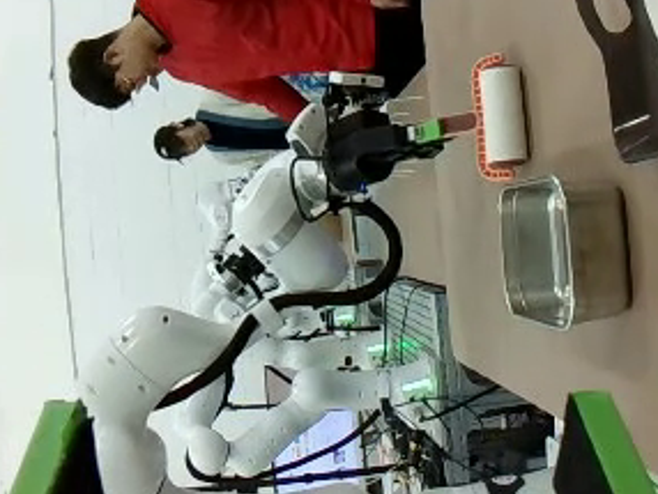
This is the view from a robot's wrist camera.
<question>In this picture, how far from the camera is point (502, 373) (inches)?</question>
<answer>40.5 in</answer>
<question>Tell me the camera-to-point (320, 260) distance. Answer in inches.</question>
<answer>43.0 in</answer>
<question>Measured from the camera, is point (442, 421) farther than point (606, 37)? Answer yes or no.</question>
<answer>Yes</answer>
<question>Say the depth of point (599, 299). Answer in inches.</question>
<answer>25.2 in</answer>
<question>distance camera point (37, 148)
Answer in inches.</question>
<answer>200.2 in</answer>
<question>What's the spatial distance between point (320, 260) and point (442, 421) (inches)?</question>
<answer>49.1 in</answer>
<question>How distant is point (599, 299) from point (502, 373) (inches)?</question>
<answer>16.0 in</answer>
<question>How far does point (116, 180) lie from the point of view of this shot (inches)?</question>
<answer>204.0 in</answer>
